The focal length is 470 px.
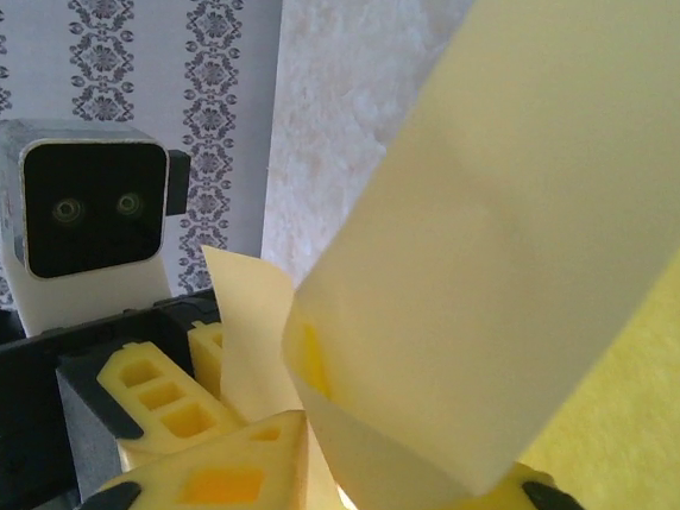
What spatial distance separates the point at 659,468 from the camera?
17.7cm

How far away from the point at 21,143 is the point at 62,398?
2.74 inches

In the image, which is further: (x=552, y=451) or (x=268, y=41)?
(x=268, y=41)

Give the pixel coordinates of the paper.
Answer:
[508, 228]

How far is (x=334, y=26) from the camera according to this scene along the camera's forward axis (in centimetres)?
43.2

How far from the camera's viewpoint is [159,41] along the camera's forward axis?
1.911 feet

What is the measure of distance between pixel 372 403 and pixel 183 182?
118 mm

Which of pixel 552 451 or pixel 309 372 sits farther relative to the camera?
pixel 552 451

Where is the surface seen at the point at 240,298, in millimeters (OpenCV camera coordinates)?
(-27, 12, 125)

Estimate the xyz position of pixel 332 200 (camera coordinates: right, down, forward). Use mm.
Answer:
(-7, -52, 442)

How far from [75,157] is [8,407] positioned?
2.89 inches

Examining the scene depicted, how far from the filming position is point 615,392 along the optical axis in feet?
0.629

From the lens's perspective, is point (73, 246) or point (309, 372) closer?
point (309, 372)

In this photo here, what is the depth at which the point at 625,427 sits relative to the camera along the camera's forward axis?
188 mm

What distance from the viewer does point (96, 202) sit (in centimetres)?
13.8

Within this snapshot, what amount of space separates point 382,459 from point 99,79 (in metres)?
0.636

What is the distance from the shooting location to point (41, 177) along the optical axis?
12.3cm

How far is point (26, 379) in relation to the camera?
5.19 inches
